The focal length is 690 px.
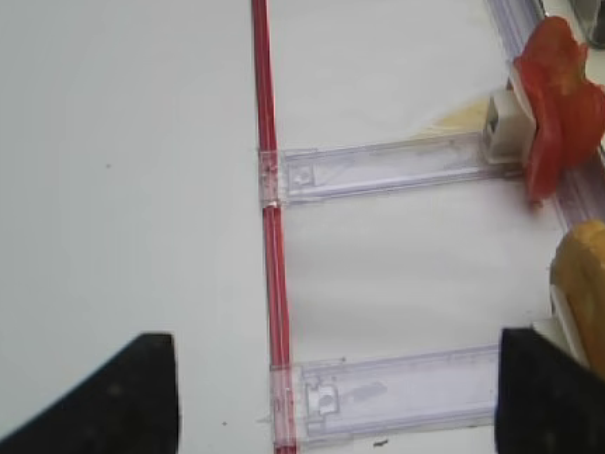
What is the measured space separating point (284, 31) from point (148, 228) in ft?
0.569

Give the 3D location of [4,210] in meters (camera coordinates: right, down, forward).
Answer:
(-0.173, -0.010, 0.411)

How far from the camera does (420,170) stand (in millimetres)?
402

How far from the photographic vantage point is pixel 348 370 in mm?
339

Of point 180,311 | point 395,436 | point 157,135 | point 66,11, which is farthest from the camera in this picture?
point 66,11

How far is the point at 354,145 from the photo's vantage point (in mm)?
416

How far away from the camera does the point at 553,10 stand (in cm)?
45.9

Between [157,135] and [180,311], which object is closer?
[180,311]

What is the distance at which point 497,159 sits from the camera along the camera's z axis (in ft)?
1.275

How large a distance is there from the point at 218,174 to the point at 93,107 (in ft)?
0.336

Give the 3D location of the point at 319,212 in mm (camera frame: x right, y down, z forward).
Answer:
(10, -8, 392)

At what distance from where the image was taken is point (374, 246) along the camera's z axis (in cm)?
37.7

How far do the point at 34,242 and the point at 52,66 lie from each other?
140mm

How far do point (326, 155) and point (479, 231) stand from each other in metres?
0.102

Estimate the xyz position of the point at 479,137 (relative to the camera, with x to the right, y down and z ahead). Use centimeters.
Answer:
(10.6, -5.4, 40.6)

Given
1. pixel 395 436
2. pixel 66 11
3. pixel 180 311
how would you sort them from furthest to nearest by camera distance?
pixel 66 11 → pixel 180 311 → pixel 395 436

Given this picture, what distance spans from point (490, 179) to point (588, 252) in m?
0.136

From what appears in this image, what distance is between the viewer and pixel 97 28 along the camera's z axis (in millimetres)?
487

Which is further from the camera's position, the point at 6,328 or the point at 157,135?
the point at 157,135

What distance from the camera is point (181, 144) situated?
1.400 feet

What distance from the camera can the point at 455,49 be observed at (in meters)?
0.454

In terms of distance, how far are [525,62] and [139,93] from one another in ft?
0.794

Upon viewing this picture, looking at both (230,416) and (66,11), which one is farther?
(66,11)
